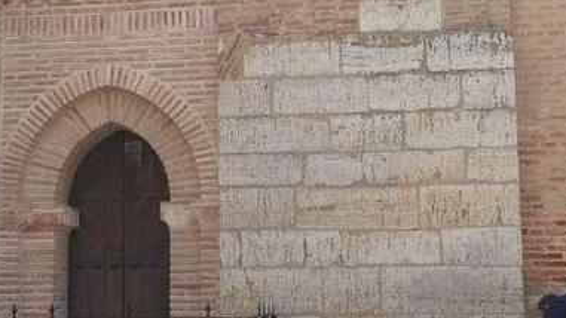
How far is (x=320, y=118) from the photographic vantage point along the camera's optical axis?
8628 millimetres

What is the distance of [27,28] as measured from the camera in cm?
927

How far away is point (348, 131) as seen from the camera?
28.2 feet

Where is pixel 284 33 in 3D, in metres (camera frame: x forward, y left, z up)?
(8.82, -0.01, 1.09)

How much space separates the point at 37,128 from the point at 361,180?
2968mm

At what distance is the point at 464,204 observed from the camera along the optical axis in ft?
27.6

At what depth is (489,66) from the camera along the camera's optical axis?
8.55 meters

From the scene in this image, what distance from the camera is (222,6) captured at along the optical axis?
351 inches

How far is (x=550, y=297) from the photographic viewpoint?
8117 mm

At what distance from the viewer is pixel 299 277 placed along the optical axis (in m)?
8.45

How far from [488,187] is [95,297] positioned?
3.66m

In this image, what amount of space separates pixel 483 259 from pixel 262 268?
179 centimetres

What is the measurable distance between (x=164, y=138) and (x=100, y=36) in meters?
1.12

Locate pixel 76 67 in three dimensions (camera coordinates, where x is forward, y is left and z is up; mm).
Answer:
(9131, 1886, 836)

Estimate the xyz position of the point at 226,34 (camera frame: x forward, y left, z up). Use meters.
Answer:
(8.85, 0.50, 1.08)

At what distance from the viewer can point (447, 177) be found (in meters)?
8.47

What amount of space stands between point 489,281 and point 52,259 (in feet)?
12.4

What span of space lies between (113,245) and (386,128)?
2.78m
